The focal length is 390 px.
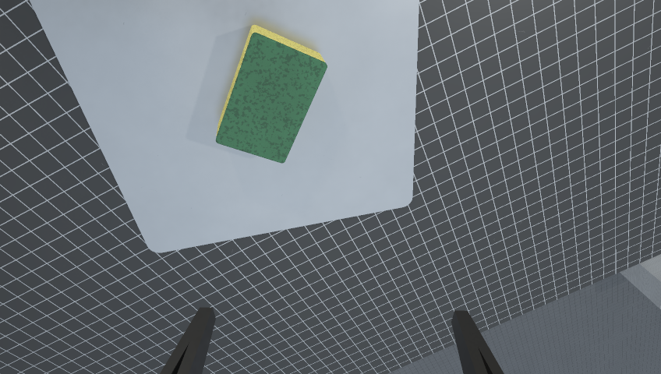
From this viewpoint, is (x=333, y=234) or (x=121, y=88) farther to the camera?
(x=333, y=234)

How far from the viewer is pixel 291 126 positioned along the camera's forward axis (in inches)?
14.95

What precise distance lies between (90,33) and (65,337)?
0.420m

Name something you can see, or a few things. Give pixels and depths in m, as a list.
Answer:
- sponge (270, 95): 0.359 m

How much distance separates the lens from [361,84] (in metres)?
0.412

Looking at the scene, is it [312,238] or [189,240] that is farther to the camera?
[312,238]

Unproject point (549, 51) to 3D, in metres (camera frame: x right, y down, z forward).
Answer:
(0.244, -0.151, 0.433)

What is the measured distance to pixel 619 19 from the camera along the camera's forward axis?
427 millimetres

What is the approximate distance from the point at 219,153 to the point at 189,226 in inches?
4.23

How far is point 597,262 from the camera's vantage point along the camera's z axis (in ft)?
2.169

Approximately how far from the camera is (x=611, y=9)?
1.376 feet

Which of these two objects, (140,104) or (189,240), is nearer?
(140,104)

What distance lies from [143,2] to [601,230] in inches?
27.27

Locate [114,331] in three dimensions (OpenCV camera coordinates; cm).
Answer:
(-30.2, 20.2, 54.4)

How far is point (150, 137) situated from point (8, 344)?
378mm

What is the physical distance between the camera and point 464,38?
0.407 metres

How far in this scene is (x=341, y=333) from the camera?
2.097 ft

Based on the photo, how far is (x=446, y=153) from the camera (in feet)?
1.584
